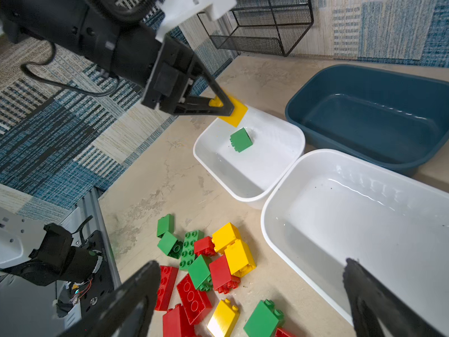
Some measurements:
Sliding a ruler held flat across the picture from its top edge downward, which of the green lego at [194, 235] or the small green brick at [241, 142] does the ruler reach first?
Answer: the small green brick
Would pulling the blue tub at [379, 115] to the right bring it closer to the centre of the photo?
Answer: no
Reading the photo row by row from the bottom, which of the yellow brick at [241, 262] or the small green brick at [241, 142] would you reach first?
Answer: the yellow brick
